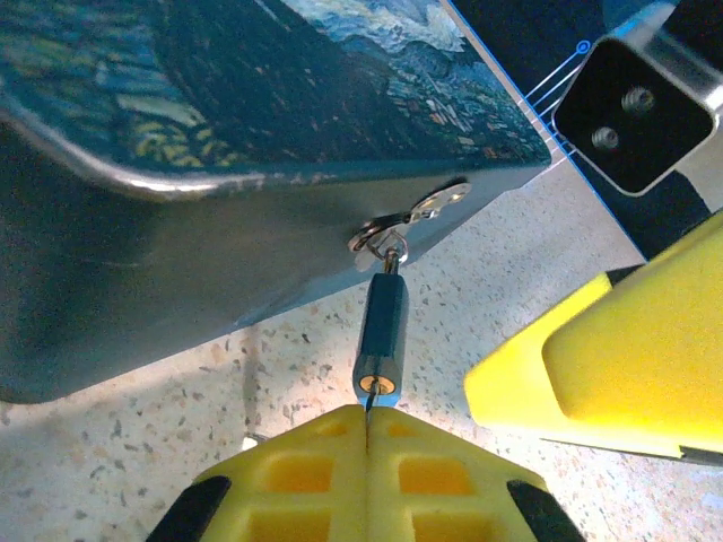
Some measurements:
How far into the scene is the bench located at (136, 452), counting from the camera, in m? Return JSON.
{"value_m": 0.096}
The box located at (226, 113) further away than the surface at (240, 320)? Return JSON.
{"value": false}
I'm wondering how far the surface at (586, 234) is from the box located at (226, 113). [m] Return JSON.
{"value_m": 0.449}
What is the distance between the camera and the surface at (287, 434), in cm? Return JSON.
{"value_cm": 7.8}
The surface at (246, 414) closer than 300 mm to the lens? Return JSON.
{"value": true}
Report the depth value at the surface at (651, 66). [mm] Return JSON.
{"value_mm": 126}
